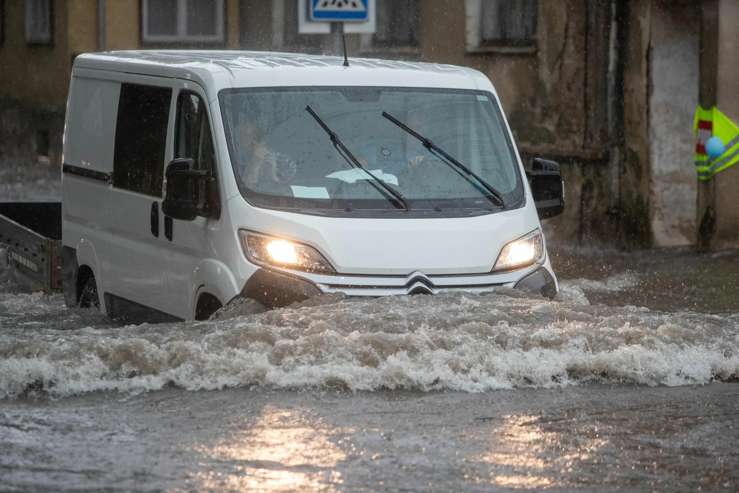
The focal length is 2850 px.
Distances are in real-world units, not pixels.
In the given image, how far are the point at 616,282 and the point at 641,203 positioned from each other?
6501 mm

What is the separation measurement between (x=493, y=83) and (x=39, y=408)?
23.5 meters

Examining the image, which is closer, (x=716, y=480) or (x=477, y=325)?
(x=716, y=480)

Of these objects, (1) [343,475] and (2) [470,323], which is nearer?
(1) [343,475]

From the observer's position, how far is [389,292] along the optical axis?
14977 millimetres

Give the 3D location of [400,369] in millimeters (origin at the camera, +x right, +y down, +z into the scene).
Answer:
(153, 602, 14023)

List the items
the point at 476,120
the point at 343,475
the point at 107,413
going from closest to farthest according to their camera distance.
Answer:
1. the point at 343,475
2. the point at 107,413
3. the point at 476,120

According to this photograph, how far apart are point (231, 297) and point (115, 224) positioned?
3.24m

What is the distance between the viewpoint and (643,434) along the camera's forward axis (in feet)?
40.6

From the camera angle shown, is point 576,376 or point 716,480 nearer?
point 716,480

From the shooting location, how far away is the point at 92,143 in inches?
753

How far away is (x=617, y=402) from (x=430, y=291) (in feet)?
5.83

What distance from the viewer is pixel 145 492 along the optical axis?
1016 cm

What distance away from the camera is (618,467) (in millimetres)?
11172

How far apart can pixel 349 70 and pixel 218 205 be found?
1845 millimetres

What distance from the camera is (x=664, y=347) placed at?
50.1 feet

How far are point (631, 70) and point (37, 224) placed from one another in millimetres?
9086

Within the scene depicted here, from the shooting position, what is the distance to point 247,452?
1127 centimetres

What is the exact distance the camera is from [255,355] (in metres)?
14.2

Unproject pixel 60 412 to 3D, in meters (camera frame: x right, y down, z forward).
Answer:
(-1.38, 0.74, 12.78)

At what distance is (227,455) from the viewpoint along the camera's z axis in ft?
36.6

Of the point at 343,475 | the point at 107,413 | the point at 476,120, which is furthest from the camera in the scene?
the point at 476,120

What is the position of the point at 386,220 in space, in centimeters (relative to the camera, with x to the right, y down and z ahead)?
(9, -14, 1528)
